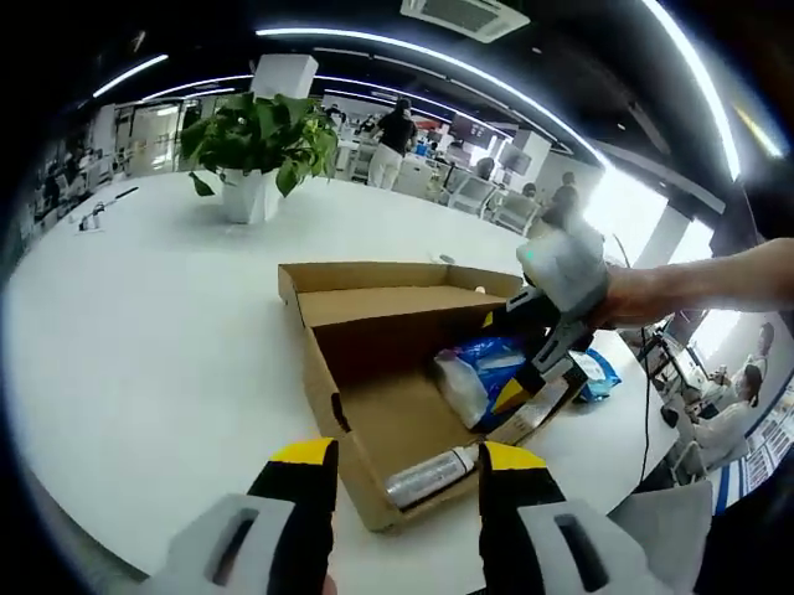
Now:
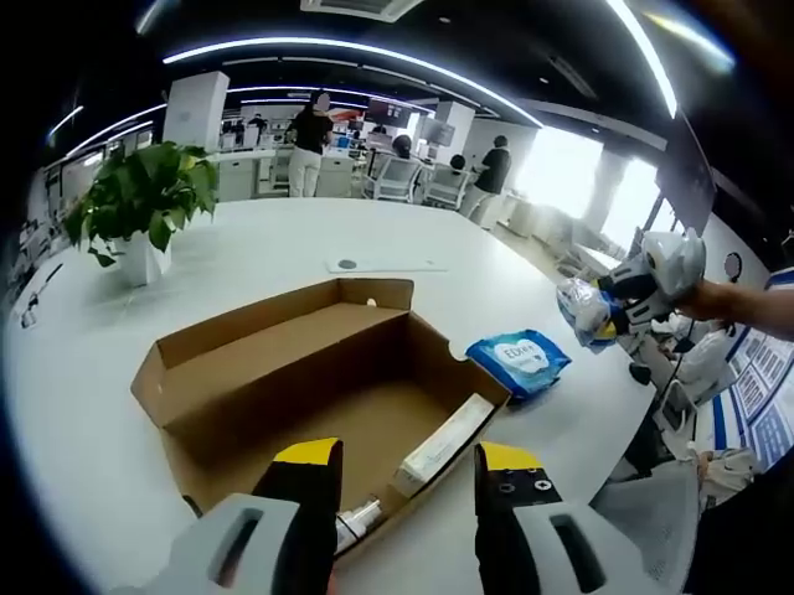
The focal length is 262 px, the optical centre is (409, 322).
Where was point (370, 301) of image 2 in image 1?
[479, 288]
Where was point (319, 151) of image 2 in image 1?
[402, 154]
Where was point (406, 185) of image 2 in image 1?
[479, 205]
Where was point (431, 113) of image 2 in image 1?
[508, 138]
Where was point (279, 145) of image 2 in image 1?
[361, 140]
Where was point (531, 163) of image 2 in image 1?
[595, 204]
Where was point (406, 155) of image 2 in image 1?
[486, 176]
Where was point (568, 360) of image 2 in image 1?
[619, 380]
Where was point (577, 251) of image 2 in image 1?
hidden
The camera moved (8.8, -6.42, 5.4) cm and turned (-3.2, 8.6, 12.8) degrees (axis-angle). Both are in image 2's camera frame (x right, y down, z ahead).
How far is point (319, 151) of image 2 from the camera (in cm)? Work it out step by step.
Same point in image 1: (402, 154)
Lens distortion: too large to triangulate
Depth ≈ 205.9 cm
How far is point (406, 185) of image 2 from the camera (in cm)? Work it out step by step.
Same point in image 1: (479, 205)
Lens distortion: too large to triangulate
Depth ≈ 254.3 cm
